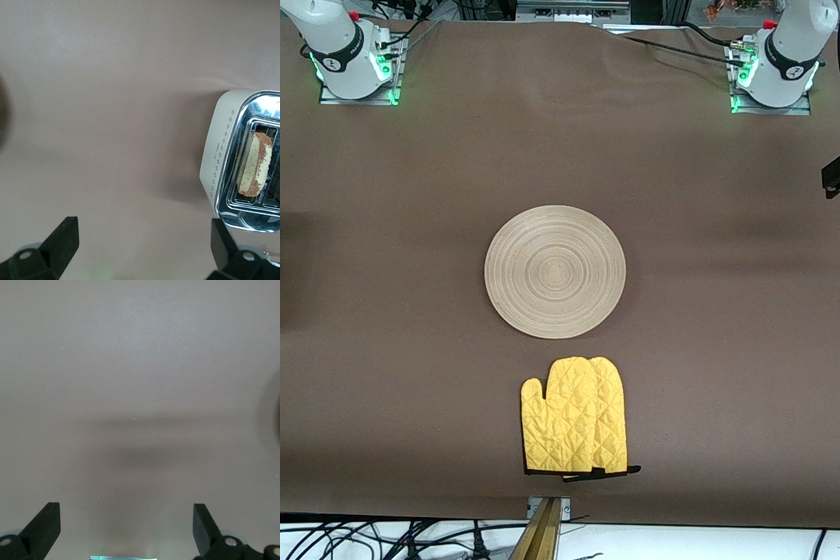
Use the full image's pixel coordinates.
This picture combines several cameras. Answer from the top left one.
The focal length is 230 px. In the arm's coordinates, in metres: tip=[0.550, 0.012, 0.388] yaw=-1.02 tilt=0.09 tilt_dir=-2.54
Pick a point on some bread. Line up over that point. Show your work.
Bread: pixel (255, 164)
Going straight down, the gripper lands at: (154, 132)
Offset right in the image ~ 0.154 m
Offset up in the image ~ -0.013 m
Image right, in the arm's axes = (cos(yaw), sin(yaw)) = (cos(-1.02), sin(-1.02)) = (0.523, -0.852)
Image up, in the arm's axes = (-sin(yaw), cos(yaw)) = (0.852, 0.523)
Move = offset right * image right + offset up * image up = 0.154 * (0.523, -0.852) + (-0.013) * (0.852, 0.523) = (0.069, -0.138) m
Goal = tip + move = (0.550, 0.012) + (0.069, -0.138) = (0.619, -0.126) m
Distance to move = sqrt(0.069**2 + (-0.138)**2) = 0.154 m
Already lined up (within 0.02 m)? 0.154 >= 0.02, so no
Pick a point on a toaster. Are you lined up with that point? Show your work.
Toaster: pixel (224, 152)
Going straight down, the gripper lands at: (154, 132)
Offset right in the image ~ 0.123 m
Offset up in the image ~ -0.008 m
Image right, in the arm's axes = (cos(yaw), sin(yaw)) = (cos(-1.02), sin(-1.02)) = (0.523, -0.852)
Image up, in the arm's axes = (-sin(yaw), cos(yaw)) = (0.852, 0.523)
Move = offset right * image right + offset up * image up = 0.123 * (0.523, -0.852) + (-0.008) * (0.852, 0.523) = (0.058, -0.109) m
Goal = tip + move = (0.550, 0.012) + (0.058, -0.109) = (0.608, -0.097) m
Distance to move = sqrt(0.058**2 + (-0.109)**2) = 0.123 m
Lined up (within 0.02 m)? 0.123 >= 0.02, so no
